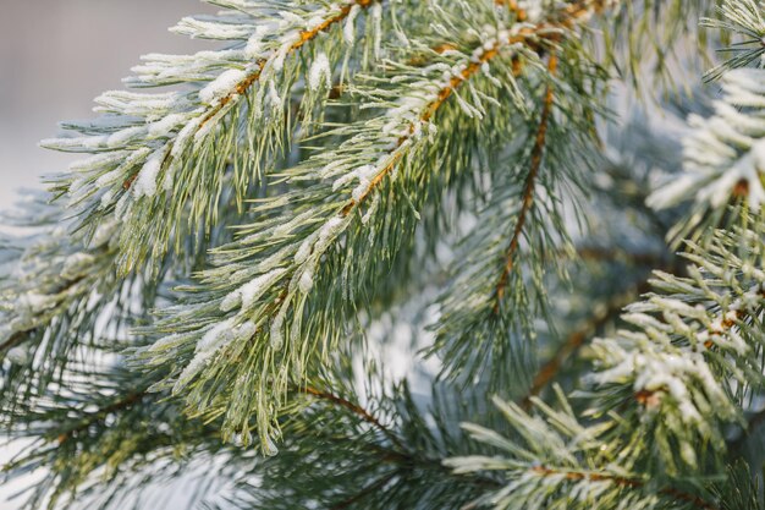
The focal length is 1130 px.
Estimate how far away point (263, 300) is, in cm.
52.8
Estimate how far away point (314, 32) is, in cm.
56.3
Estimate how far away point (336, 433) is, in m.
0.609
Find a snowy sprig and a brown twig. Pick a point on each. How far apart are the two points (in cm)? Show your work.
Snowy sprig: pixel (513, 243), depth ~ 63.2 cm
Brown twig: pixel (528, 187), depth ~ 63.7 cm
Gap across the image ~ 3.3 cm
Depth gap = 63.7 - 63.2 = 0.5 cm
Total distance = sqrt(gap across the image**2 + depth gap**2) = sqrt(3.3**2 + 0.5**2) = 3.3 cm
